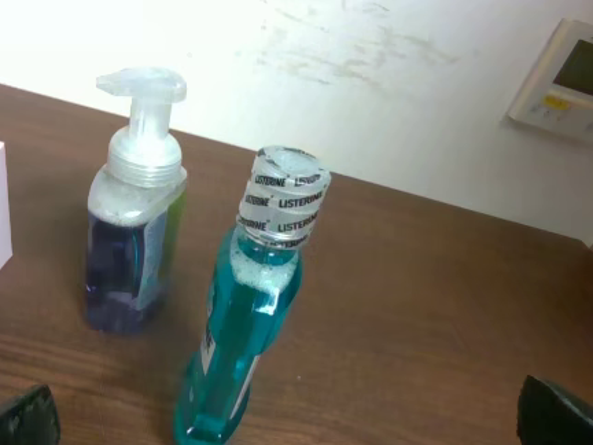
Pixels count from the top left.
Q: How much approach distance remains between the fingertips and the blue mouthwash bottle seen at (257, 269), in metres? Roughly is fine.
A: 0.09 m
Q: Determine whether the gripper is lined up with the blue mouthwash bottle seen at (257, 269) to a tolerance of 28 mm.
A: yes
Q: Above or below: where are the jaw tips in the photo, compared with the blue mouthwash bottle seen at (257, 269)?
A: below
